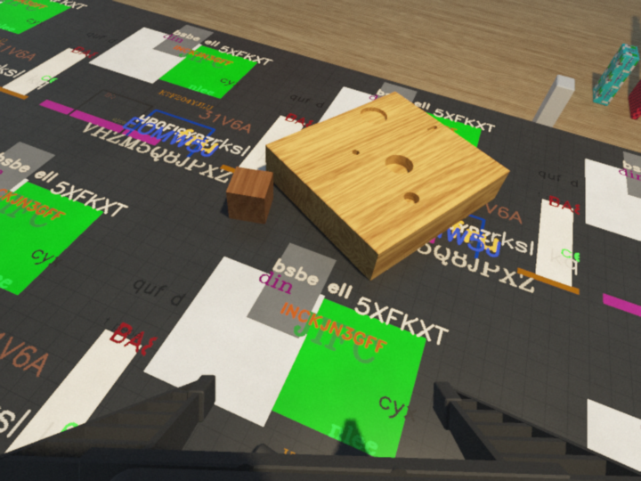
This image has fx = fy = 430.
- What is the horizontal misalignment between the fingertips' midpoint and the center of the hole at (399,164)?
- 0.210 m
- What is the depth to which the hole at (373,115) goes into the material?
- 0.004 m
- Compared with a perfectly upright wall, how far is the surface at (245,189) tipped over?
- 90 degrees
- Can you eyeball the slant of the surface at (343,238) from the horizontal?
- 90 degrees
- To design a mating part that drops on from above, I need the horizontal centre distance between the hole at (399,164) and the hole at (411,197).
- 0.037 m
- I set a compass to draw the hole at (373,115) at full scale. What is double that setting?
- 0.025 m
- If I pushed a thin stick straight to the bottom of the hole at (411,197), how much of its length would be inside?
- 0.007 m
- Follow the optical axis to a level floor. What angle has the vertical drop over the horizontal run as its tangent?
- 51 degrees
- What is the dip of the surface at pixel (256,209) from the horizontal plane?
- 90 degrees
